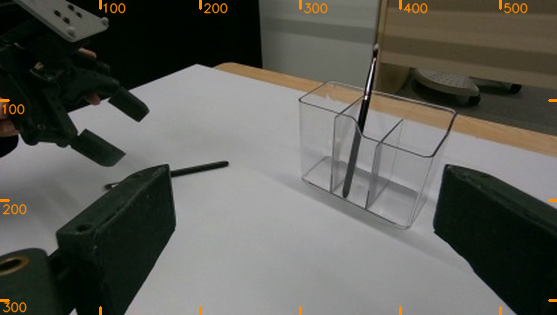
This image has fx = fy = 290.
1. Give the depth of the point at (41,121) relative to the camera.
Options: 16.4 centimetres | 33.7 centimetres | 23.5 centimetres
23.5 centimetres
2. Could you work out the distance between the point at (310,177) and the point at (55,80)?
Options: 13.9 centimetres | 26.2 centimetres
26.2 centimetres
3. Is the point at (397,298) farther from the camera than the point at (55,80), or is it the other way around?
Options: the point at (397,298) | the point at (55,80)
the point at (55,80)
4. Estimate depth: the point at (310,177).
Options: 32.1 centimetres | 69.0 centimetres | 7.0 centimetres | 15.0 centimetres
32.1 centimetres
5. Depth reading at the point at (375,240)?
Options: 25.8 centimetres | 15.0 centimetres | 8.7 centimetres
25.8 centimetres
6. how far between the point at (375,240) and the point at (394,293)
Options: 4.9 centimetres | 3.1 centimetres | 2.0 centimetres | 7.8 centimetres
4.9 centimetres
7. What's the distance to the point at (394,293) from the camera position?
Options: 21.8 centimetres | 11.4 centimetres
21.8 centimetres
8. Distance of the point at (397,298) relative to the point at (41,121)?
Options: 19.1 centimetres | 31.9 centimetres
31.9 centimetres
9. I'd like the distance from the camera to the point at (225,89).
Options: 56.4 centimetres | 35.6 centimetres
56.4 centimetres
